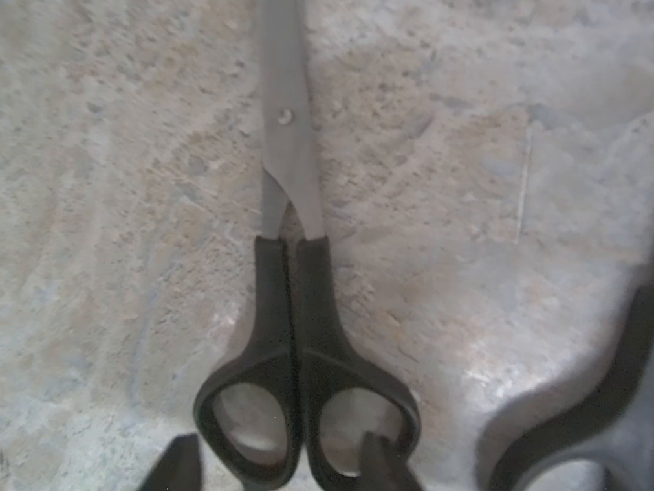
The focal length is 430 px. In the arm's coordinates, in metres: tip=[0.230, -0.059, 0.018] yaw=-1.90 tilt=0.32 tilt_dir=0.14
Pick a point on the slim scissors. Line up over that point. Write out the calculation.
Slim scissors: at (293, 308)
Spot straight below the gripper: (289, 429)
Error right in the image: about 0.000 m
Error up in the image: about 0.028 m
Image right, in the arm's axes = (cos(yaw), sin(yaw)) = (cos(-1.90), sin(-1.90)) = (-0.323, -0.946)
Image up, in the arm's axes = (-sin(yaw), cos(yaw)) = (0.946, -0.323)
Move = error right * image right + error up * image up = 0.000 * (-0.323, -0.946) + 0.028 * (0.946, -0.323) = (0.026, -0.009) m
New position = tip + move = (0.230, -0.059) + (0.026, -0.009) = (0.256, -0.068) m
Distance to move = sqrt(0.026^2 + (-0.009)^2) = 0.028 m
Lined up to begin with (within 0.02 m)? 0.028 >= 0.02, so no
